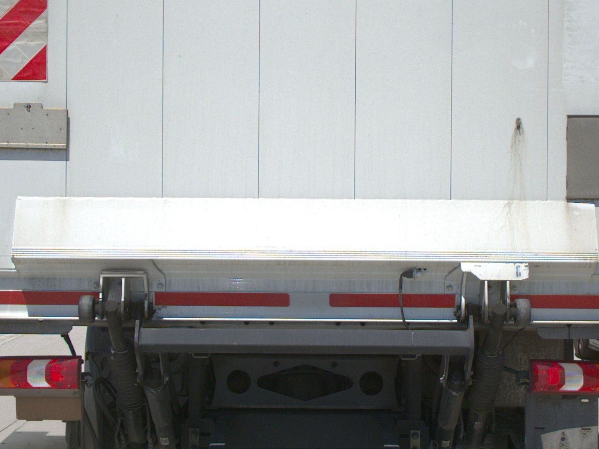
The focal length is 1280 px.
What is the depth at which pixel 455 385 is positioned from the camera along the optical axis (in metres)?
6.94

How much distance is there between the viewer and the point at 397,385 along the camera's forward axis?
20.6 ft

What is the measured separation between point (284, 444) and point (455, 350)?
1.91 meters

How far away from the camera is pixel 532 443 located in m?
4.80

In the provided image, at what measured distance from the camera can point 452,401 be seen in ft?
22.4

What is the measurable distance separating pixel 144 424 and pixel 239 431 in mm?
383

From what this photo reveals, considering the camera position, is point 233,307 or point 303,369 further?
point 303,369

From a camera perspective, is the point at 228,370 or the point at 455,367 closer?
the point at 228,370

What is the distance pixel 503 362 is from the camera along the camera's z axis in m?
5.84

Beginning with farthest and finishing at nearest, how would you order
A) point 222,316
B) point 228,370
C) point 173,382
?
1. point 173,382
2. point 228,370
3. point 222,316

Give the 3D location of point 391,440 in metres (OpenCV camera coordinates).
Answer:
(0.36, 0.84, 5.05)

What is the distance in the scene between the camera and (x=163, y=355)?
22.6ft

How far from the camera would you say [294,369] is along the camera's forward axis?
5.16 meters

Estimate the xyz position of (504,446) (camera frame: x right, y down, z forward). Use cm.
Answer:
(77, 84, 485)

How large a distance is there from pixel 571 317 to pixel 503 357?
1178 mm

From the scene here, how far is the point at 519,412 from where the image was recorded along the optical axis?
5846 mm

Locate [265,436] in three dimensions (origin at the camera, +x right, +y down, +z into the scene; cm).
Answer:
(-14, 87, 528)

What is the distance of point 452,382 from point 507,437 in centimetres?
184

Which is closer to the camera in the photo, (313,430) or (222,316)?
(222,316)

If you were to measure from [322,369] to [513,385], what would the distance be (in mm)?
1028

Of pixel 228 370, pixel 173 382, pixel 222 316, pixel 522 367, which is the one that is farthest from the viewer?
pixel 173 382

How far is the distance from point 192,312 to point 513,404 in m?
1.85

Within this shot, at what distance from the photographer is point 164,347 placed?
6975mm
